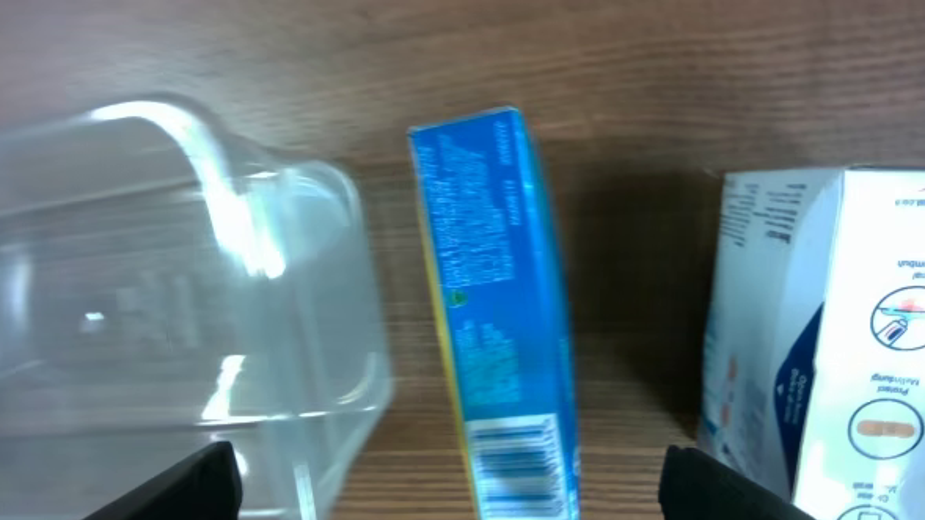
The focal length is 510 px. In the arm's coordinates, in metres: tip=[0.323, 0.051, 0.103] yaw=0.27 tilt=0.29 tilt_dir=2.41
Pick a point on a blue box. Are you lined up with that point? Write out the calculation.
Blue box: pixel (501, 311)
Where the gripper would land: (487, 388)
Error right in the image: about 0.004 m
Error up in the image: about 0.021 m
Image right, in the arm's axes = (cos(yaw), sin(yaw)) = (cos(0.27), sin(0.27)) = (0.964, 0.267)
Image up, in the arm's axes = (-sin(yaw), cos(yaw)) = (-0.267, 0.964)
Move = error right * image right + error up * image up = 0.004 * (0.964, 0.267) + 0.021 * (-0.267, 0.964) = (-0.002, 0.021) m
New position = tip + move = (0.323, 0.051) + (-0.002, 0.021) = (0.321, 0.072) m
Length of the move = sqrt((-0.002)^2 + 0.021^2) = 0.021 m
Lined up (within 0.02 m)? 0.021 >= 0.02, so no
